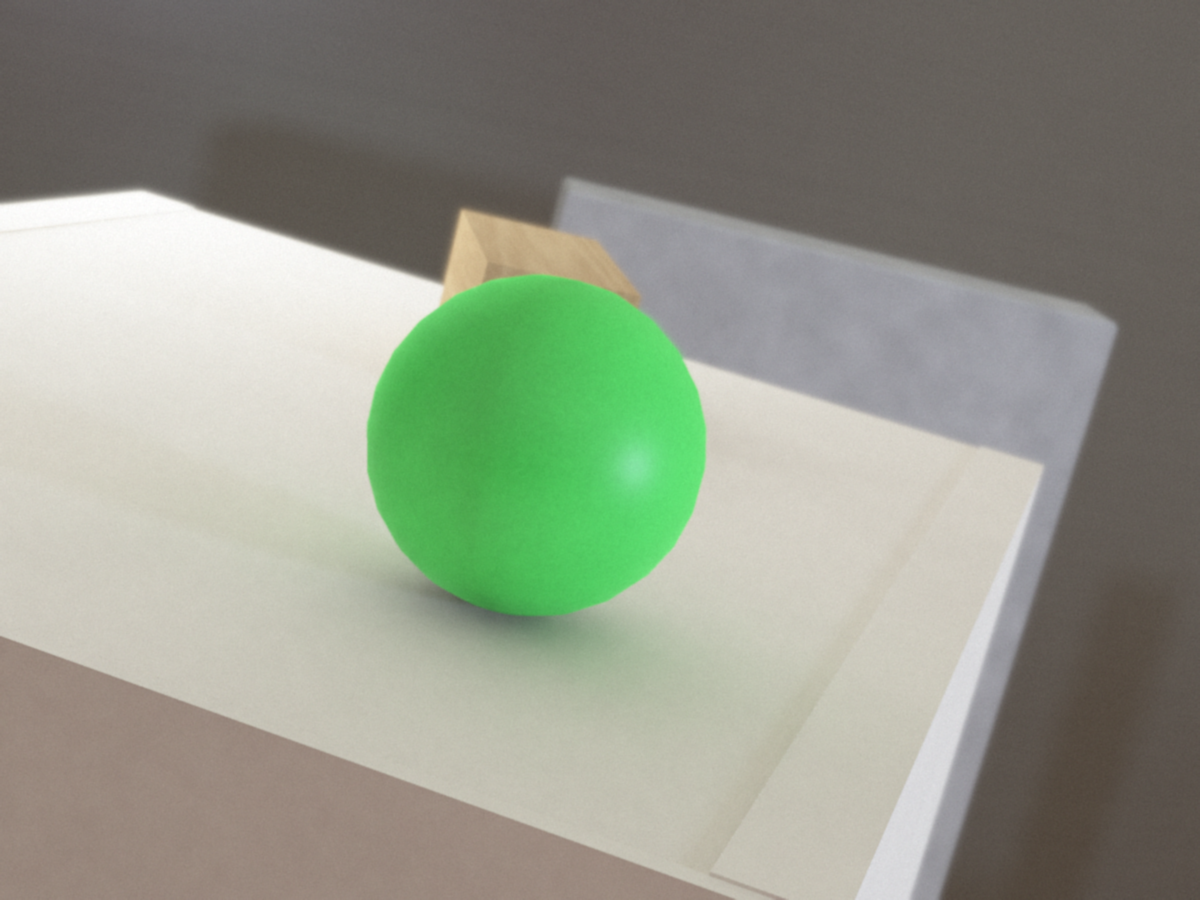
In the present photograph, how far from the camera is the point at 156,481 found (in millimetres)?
327

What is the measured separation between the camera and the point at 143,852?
25.3 cm

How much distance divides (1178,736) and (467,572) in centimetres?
407.0

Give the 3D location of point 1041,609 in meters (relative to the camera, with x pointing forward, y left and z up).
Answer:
(3.926, -0.806, -0.291)

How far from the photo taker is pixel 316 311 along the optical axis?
479mm

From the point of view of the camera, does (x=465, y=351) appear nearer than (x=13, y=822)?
No

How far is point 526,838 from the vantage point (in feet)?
0.78

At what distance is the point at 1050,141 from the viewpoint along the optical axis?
3613 millimetres

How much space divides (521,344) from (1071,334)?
2.21 meters

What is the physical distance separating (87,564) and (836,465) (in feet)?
0.70

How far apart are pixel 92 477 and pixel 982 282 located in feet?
7.34

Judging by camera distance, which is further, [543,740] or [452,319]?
[452,319]

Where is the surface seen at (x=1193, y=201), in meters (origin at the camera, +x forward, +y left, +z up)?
(3.771, -1.040, 0.436)

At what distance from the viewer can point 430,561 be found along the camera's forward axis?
11.59 inches

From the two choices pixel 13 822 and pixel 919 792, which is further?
pixel 919 792

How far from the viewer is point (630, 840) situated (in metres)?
0.24

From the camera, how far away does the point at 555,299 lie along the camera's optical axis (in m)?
0.29

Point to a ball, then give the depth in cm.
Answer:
[536,445], 28.2 cm
